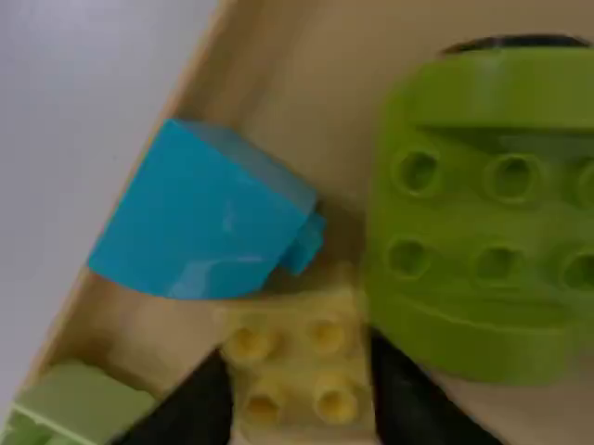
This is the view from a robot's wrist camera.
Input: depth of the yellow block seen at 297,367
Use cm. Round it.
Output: 8 cm.
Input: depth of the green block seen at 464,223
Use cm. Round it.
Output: 7 cm.
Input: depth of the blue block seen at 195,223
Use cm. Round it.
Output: 6 cm.
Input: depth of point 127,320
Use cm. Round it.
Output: 11 cm.
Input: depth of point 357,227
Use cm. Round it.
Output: 9 cm.
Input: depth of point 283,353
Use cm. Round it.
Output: 8 cm.
